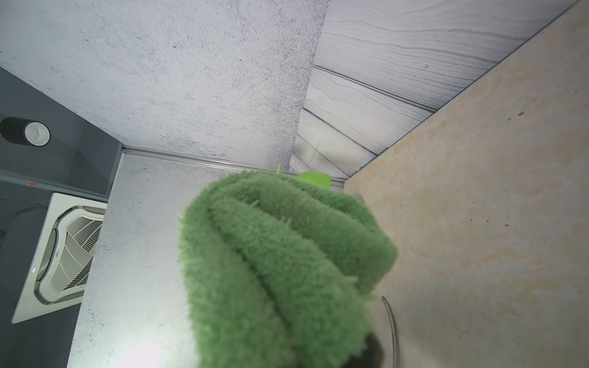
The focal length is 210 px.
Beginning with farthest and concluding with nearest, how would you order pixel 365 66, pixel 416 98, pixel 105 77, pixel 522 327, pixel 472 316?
1. pixel 105 77
2. pixel 416 98
3. pixel 365 66
4. pixel 472 316
5. pixel 522 327

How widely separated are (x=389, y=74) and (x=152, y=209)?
88.2cm

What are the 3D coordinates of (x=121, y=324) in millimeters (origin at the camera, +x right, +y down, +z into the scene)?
(-604, 427, 734)

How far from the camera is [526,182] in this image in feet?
0.761

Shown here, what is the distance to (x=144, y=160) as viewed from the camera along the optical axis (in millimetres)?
836

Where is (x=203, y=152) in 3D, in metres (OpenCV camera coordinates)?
(-0.342, -0.156, 0.804)

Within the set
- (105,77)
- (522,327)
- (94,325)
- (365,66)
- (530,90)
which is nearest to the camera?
(522,327)

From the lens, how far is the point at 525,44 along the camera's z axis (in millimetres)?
251

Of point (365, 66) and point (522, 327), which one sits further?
point (365, 66)

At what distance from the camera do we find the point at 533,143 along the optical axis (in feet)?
0.755

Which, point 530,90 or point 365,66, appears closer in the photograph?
point 530,90

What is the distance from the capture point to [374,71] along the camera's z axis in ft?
1.144

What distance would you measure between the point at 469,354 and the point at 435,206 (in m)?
0.197

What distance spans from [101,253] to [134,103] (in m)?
0.557

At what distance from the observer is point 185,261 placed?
0.061 m

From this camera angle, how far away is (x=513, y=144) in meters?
0.249

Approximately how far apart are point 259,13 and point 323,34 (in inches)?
3.81

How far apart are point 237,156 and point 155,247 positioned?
0.450 metres

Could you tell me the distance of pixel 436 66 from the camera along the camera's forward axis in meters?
0.318

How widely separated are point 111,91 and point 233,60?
364mm

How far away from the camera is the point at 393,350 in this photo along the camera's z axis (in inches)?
16.22

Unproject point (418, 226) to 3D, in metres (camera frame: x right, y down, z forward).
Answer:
(0.243, 0.054, 0.394)
